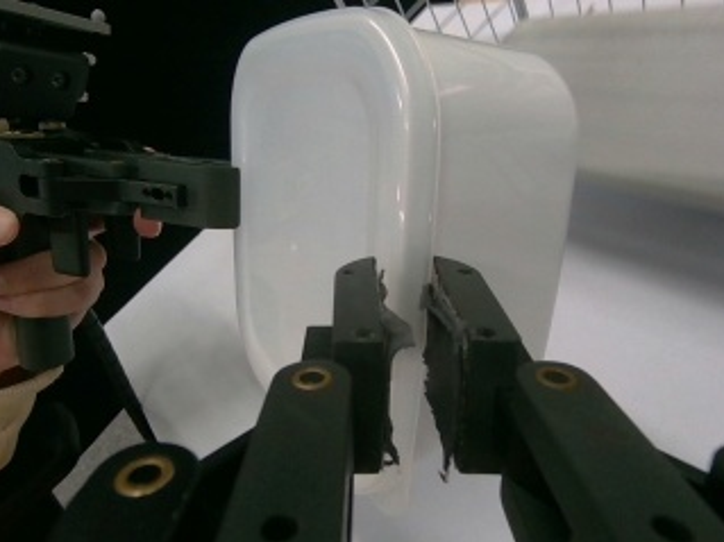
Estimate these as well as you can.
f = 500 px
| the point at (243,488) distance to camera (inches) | 2 |
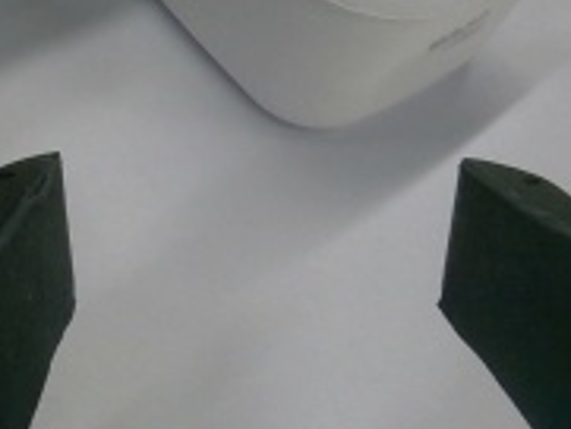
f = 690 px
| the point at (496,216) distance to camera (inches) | 4 |
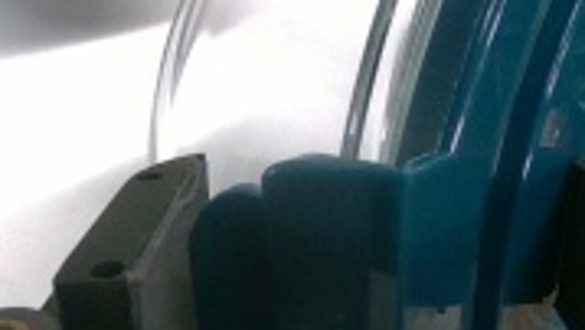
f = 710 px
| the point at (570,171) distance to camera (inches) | 4 |
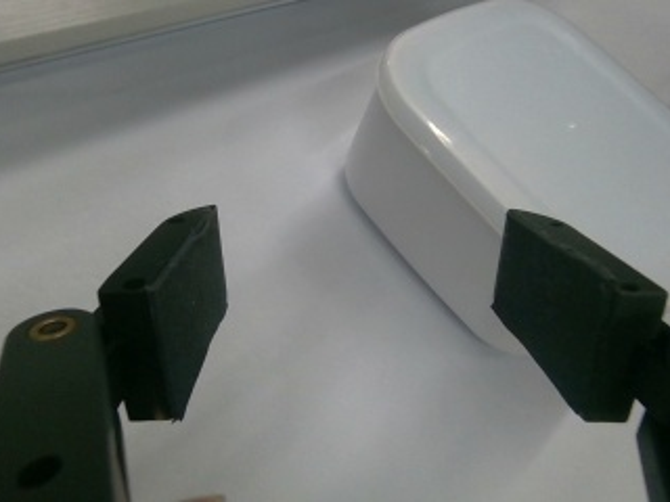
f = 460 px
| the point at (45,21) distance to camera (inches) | 7 |
